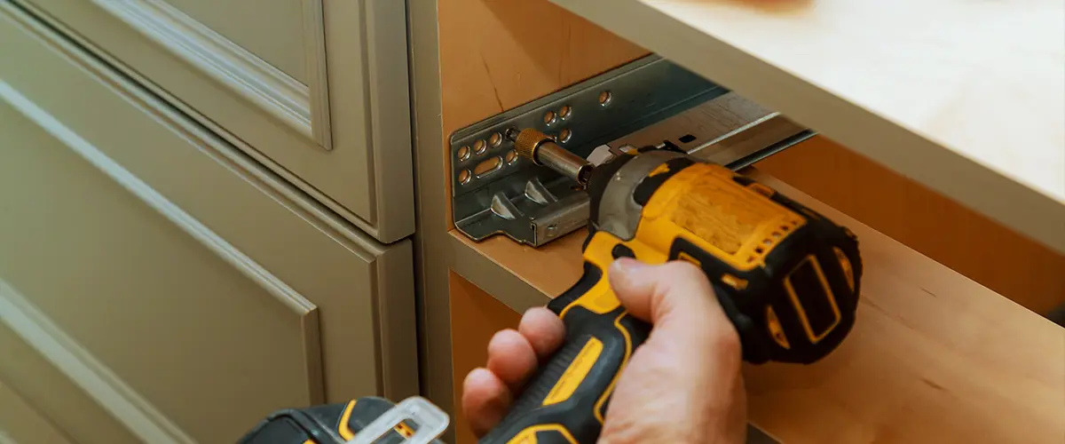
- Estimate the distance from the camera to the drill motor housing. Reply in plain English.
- Approximately 25.0 inches.
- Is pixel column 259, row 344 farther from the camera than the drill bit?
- Yep.
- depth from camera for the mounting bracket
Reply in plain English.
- 31.9 inches.
